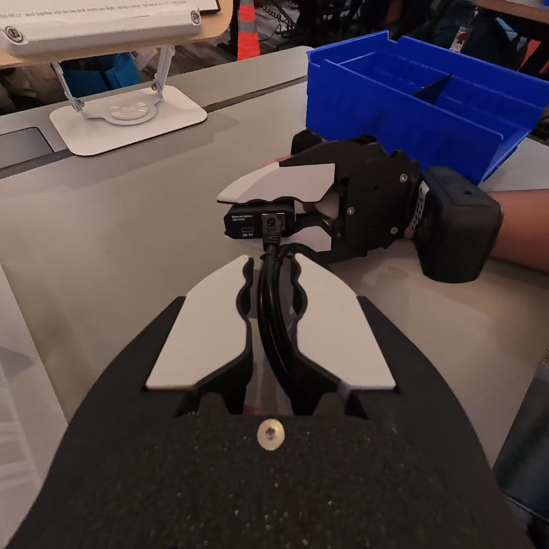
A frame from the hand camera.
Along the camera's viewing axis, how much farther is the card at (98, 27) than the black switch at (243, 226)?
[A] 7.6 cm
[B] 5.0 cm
A
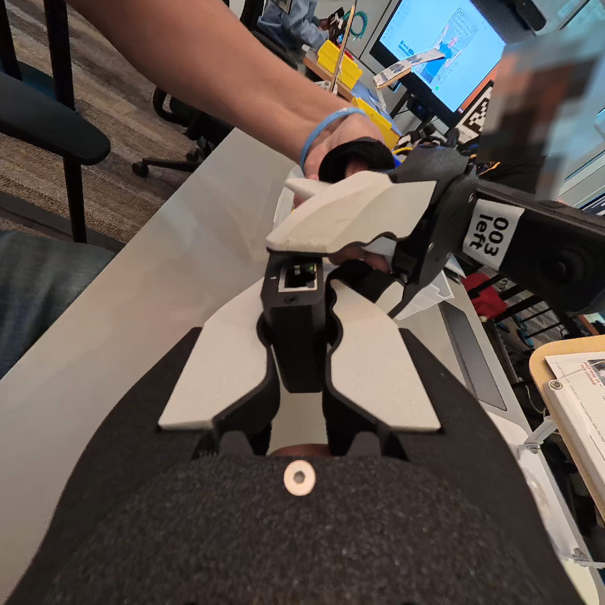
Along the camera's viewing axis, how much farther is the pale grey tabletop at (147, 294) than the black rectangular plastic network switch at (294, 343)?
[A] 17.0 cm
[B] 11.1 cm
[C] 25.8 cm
A
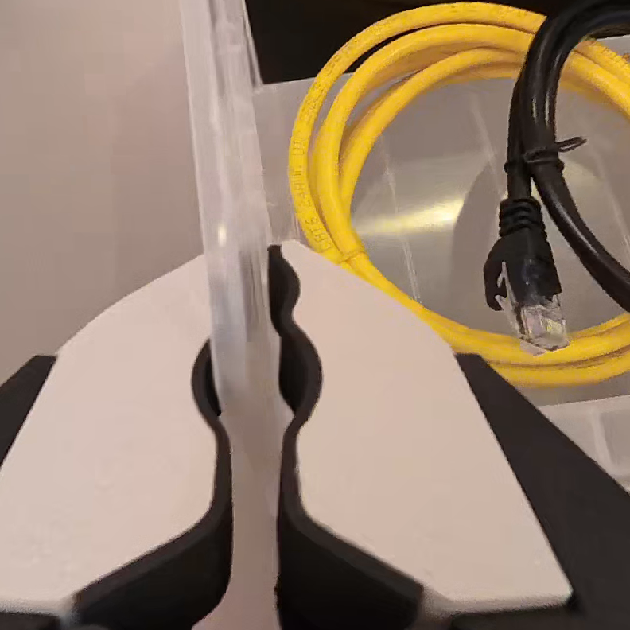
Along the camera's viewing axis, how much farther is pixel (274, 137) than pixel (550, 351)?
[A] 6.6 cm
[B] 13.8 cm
A
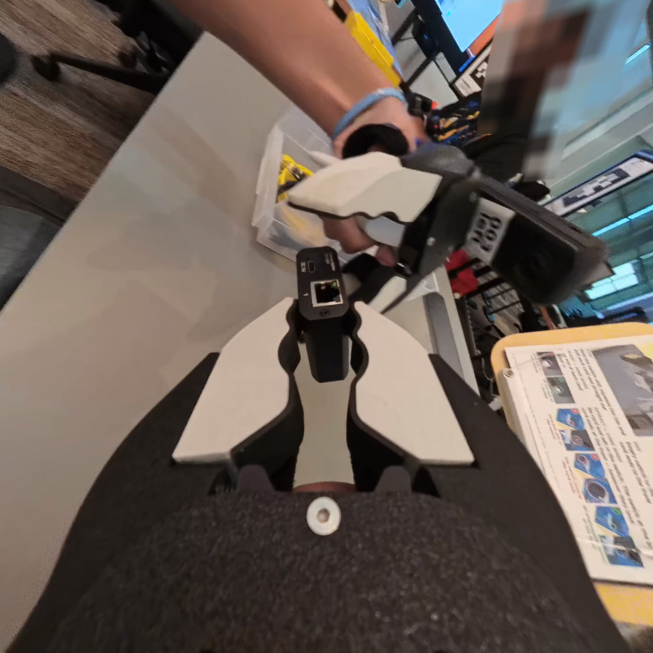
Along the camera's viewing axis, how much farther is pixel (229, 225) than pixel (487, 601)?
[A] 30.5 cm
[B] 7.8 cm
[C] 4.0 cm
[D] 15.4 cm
A
